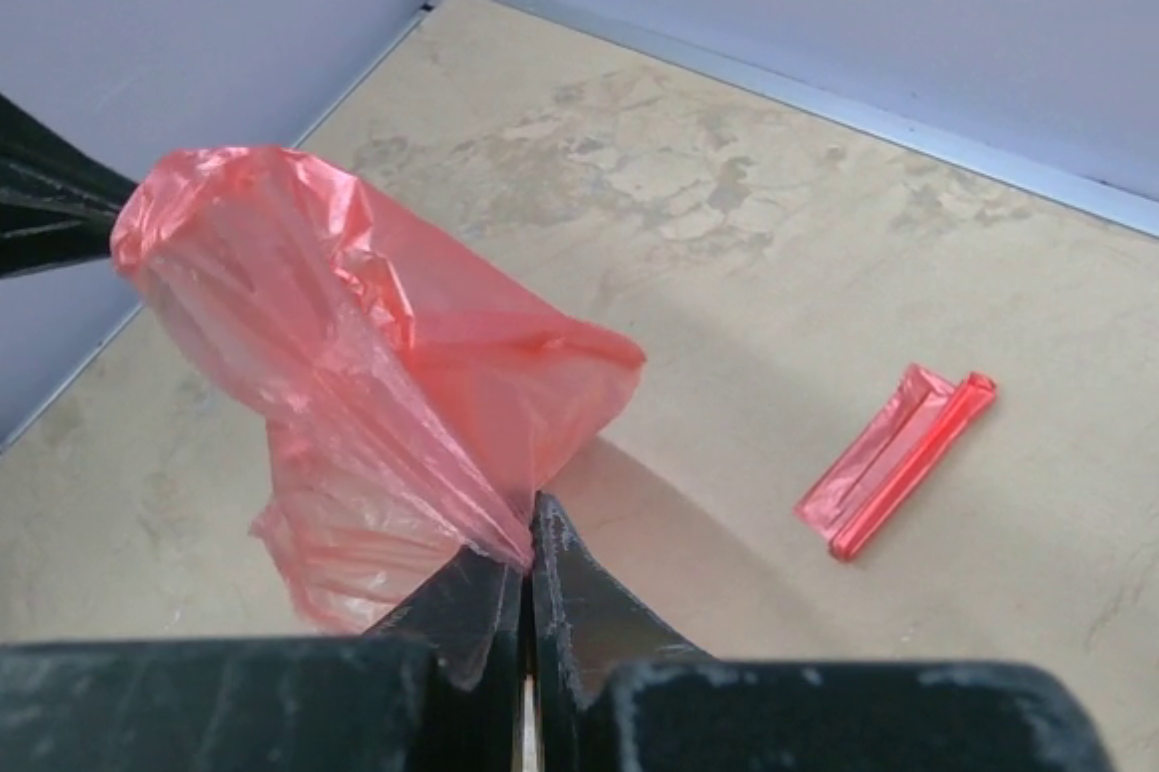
Q1. From this photo, how wide is the small red scrap? Write numbers in words.
A1. forty-two millimetres

Q2. The length of the small red scrap is what? Write numbers in words.
A2. one hundred nine millimetres

Q3. How far from the camera would you say the small red scrap is? Write numbers in words.
A3. four hundred twenty-eight millimetres

